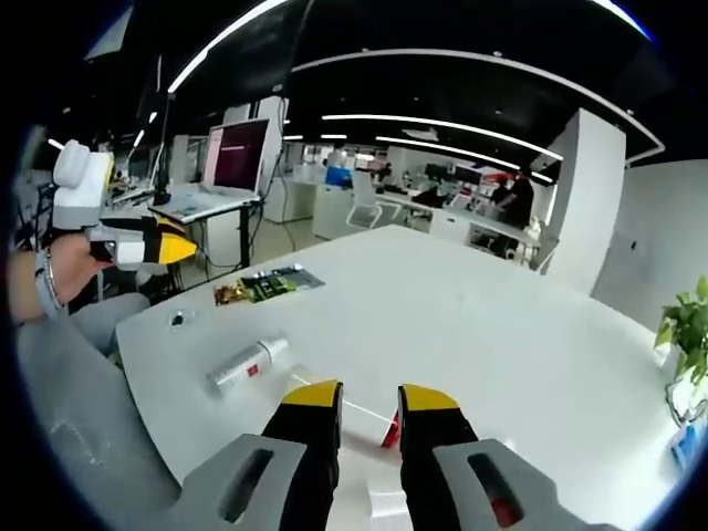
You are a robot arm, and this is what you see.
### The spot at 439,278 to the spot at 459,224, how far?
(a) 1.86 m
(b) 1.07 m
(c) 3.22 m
a

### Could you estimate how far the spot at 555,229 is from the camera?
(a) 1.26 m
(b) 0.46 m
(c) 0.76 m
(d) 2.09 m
d

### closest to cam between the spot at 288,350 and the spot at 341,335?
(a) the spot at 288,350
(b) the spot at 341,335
a

